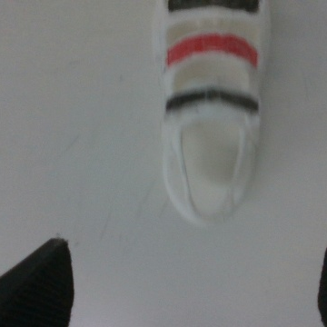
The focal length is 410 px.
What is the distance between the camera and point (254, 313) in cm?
23.4

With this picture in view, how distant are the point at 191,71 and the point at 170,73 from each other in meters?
0.010

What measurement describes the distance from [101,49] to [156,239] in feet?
0.351

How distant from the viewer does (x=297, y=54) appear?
214mm

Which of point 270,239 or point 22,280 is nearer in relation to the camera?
point 22,280

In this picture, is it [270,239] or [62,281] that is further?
[270,239]

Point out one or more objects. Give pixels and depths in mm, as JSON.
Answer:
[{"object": "small white sneaker", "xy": [211, 109], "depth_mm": 189}]

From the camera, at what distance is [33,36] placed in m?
0.214

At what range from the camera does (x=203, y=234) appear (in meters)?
0.229

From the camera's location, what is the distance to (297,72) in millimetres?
216

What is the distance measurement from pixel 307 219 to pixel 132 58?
0.129m

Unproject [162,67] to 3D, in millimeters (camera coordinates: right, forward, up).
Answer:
(-1, 204, 48)

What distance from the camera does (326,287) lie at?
114 mm

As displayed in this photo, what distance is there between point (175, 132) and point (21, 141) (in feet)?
0.288

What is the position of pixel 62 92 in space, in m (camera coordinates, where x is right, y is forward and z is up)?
(-0.053, 0.219, 0.037)

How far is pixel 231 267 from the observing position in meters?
0.231

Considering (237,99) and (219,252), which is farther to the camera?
(219,252)

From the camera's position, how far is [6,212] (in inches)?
9.07
